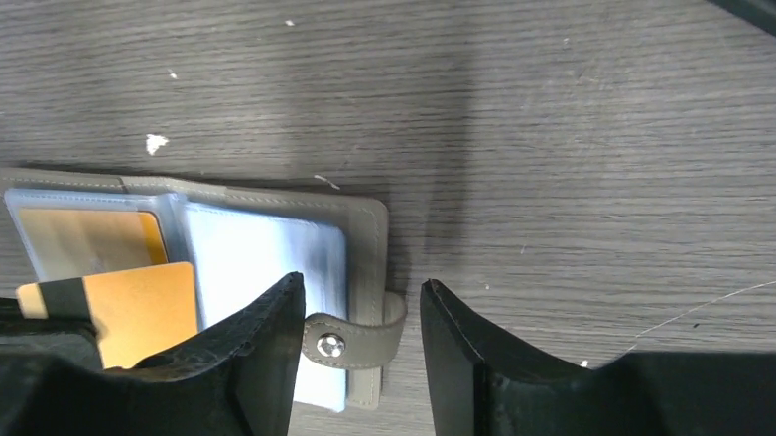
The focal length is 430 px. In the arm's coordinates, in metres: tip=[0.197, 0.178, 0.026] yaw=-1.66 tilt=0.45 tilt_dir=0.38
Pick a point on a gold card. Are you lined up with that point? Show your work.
Gold card: pixel (88, 242)
Going straight down, the gripper lands at: (371, 265)
Offset right in the image ≈ -0.115 m
Offset up in the image ≈ 0.002 m
Image right, in the arm's axes = (cos(yaw), sin(yaw)) = (cos(-1.66), sin(-1.66)) = (-0.089, -0.996)
Image up, in the arm's axes = (-sin(yaw), cos(yaw)) = (0.996, -0.089)
Move = offset right × image right + offset up × image up = -0.115 × (-0.089, -0.996) + 0.002 × (0.996, -0.089) = (0.012, 0.114) m
Target = tip + move = (0.197, 0.178) + (0.012, 0.114) = (0.209, 0.292) m
Distance to move = √(0.012² + 0.114²) = 0.115 m
Lined up (within 0.02 m)? 0.115 ≥ 0.02, so no
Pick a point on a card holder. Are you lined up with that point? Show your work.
Card holder: pixel (357, 214)
Going straight down, the gripper lands at: (371, 265)
Offset right in the image ≈ -0.006 m
Offset up in the image ≈ 0.021 m
Image right, in the arm's axes = (cos(yaw), sin(yaw)) = (cos(-1.66), sin(-1.66)) = (-0.089, -0.996)
Image up, in the arm's axes = (-sin(yaw), cos(yaw)) = (0.996, -0.089)
Move = offset right × image right + offset up × image up = -0.006 × (-0.089, -0.996) + 0.021 × (0.996, -0.089) = (0.021, 0.004) m
Target = tip + move = (0.197, 0.178) + (0.021, 0.004) = (0.218, 0.182) m
Distance to move = √(0.021² + 0.004²) = 0.021 m
Lined up (within 0.02 m)? 0.021 ≥ 0.02, so no
